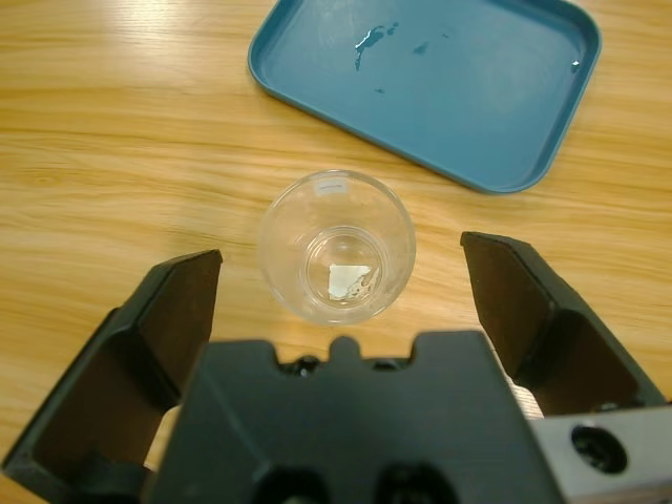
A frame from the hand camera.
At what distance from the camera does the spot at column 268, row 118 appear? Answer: ~24.3 centimeters
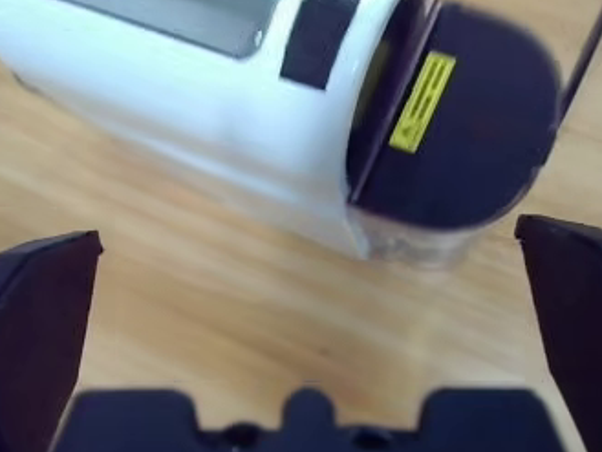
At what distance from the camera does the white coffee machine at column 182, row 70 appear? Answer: ~22.5 centimeters
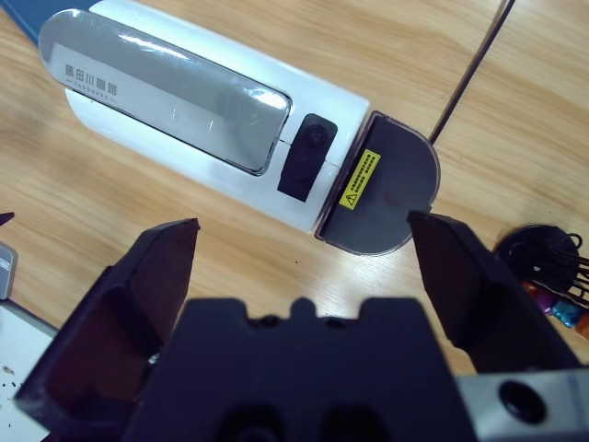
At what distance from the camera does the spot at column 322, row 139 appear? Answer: ~15.6 centimeters
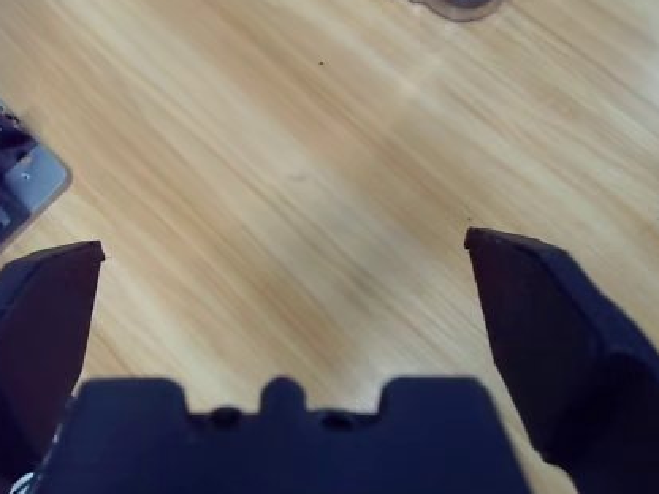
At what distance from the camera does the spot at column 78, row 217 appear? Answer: ~34.2 centimeters
